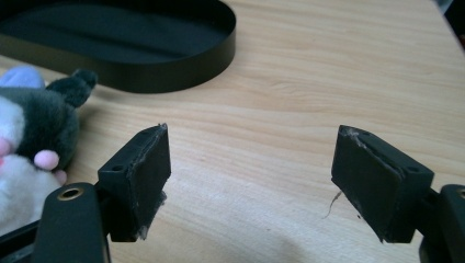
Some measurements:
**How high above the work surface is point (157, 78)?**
Approx. 0.015m

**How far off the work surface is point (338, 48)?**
Approx. 0.000m

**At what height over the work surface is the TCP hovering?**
Approx. 0.044m

